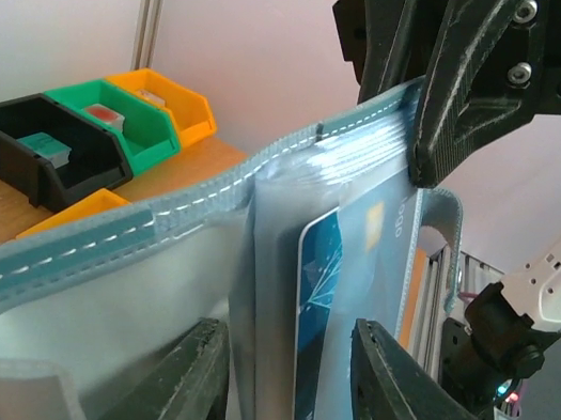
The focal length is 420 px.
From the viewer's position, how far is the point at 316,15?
0.705 m

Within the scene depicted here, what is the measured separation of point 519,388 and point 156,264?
633mm

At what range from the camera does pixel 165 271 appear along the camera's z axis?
0.070m

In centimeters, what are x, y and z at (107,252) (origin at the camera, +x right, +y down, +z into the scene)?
(-2.6, 0.6, 6.2)

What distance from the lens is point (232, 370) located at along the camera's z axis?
0.090 meters

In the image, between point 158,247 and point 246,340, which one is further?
point 246,340

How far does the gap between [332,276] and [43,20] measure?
73.0 centimetres

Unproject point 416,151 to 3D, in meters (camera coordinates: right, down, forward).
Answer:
(0.034, -0.015, 0.103)

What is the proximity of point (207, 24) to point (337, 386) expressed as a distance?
0.806 meters

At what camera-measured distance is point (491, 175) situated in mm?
711

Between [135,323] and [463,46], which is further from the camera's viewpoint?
[463,46]

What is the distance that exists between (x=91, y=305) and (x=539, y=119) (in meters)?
0.745

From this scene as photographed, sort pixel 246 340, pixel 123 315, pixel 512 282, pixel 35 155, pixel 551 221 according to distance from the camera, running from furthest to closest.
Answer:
pixel 551 221 → pixel 35 155 → pixel 512 282 → pixel 246 340 → pixel 123 315

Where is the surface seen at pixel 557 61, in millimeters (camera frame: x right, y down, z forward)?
(98, -53, 144)

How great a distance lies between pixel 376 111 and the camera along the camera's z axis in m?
0.101

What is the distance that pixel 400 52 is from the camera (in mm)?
118

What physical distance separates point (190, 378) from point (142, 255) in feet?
0.068

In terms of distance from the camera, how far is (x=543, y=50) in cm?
13.6

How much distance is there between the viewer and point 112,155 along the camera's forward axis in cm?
59.2

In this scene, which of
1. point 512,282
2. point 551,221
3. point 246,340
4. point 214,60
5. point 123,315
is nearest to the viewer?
point 123,315

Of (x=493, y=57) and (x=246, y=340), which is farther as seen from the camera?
(x=493, y=57)

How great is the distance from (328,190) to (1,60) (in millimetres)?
709

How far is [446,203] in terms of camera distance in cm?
15.1
